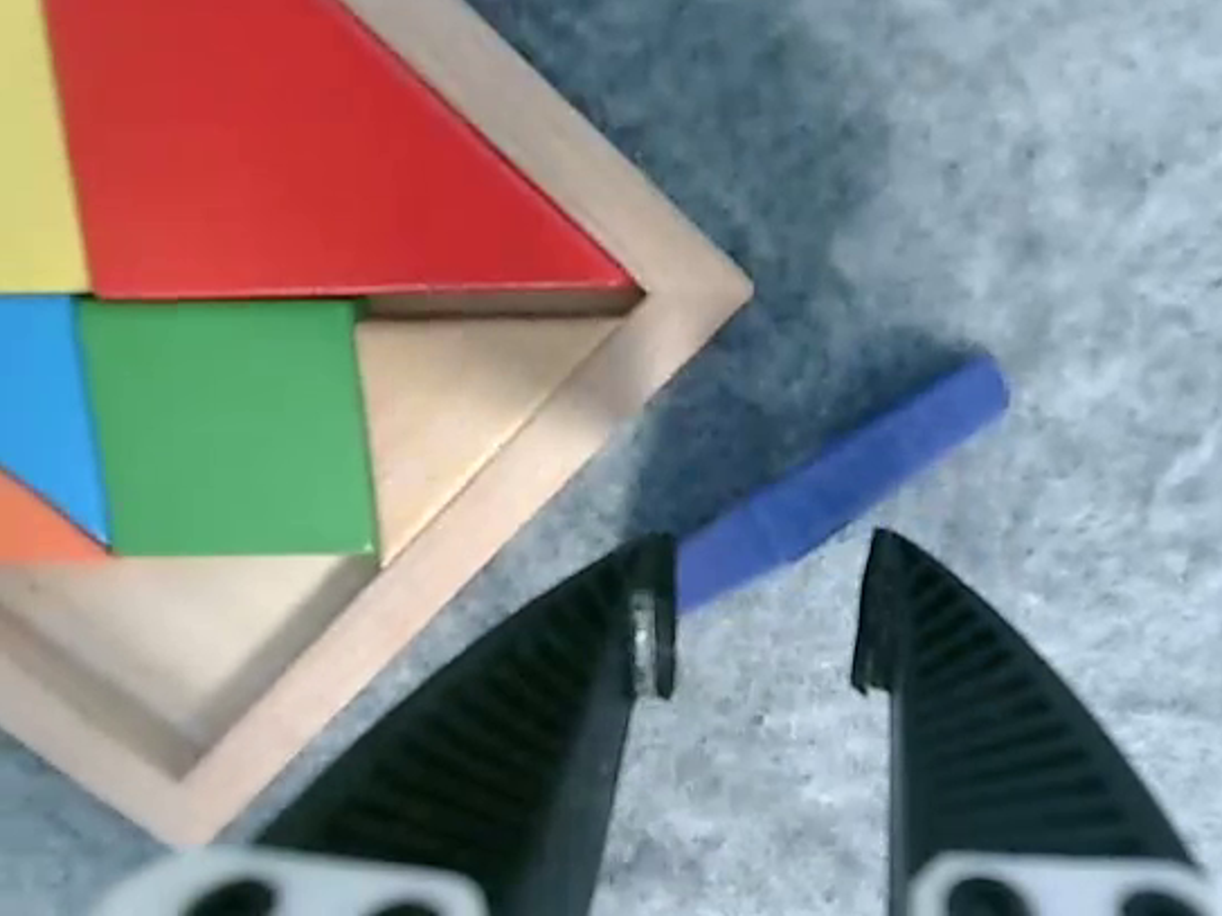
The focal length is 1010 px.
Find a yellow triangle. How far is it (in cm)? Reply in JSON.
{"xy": [39, 241], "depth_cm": 12.6}
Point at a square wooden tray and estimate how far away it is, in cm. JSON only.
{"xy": [169, 680], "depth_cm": 15.1}
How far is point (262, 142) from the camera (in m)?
0.124
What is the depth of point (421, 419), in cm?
13.4
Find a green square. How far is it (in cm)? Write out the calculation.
Location: (226, 399)
Edges: (97, 429), (364, 425)
Span in pixels = √((364 − 97)² + (429 − 425)²) = 267 px
Real span ≈ 3.4 cm
Depth = focal length × real span ÷ span in pixels = 1010 × 3.4 ÷ 267 = 12.9 cm
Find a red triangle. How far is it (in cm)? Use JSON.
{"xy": [259, 151], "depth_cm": 12.4}
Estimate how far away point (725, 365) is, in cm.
14.3
